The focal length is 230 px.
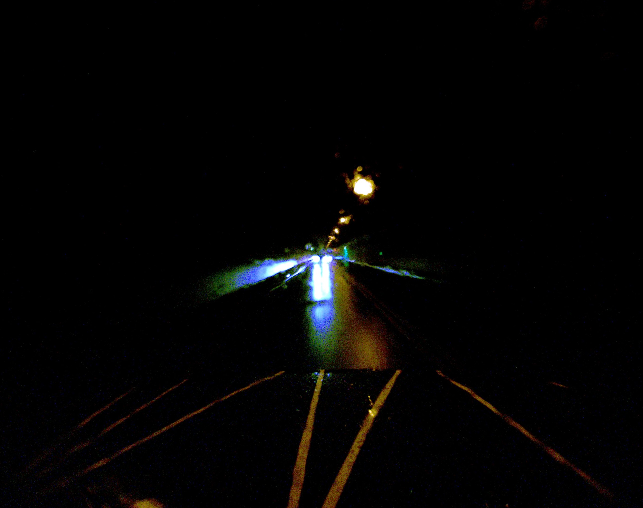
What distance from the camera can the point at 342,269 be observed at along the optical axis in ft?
71.8

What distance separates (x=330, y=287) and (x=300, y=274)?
25.1 ft

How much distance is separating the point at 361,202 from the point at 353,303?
937cm

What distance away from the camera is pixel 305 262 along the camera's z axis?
39834mm

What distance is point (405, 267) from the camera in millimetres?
18641

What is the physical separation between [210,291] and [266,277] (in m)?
6.32

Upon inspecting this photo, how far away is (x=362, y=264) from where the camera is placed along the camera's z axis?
2977 cm

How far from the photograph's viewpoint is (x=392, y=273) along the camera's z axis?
16.7m

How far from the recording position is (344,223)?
25864mm

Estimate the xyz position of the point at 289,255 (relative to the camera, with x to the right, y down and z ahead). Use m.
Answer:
(-3.50, -0.15, 23.79)

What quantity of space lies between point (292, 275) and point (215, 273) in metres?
9.08

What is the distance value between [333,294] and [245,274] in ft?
13.4

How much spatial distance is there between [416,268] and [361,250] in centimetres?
2446

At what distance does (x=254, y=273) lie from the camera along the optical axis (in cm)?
1125

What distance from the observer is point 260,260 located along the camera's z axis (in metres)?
12.8

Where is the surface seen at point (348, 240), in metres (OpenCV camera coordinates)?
(6.53, -3.86, 56.37)

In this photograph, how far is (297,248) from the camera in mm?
31965

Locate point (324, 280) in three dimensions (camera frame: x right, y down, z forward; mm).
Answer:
(111, 1442, 13387)
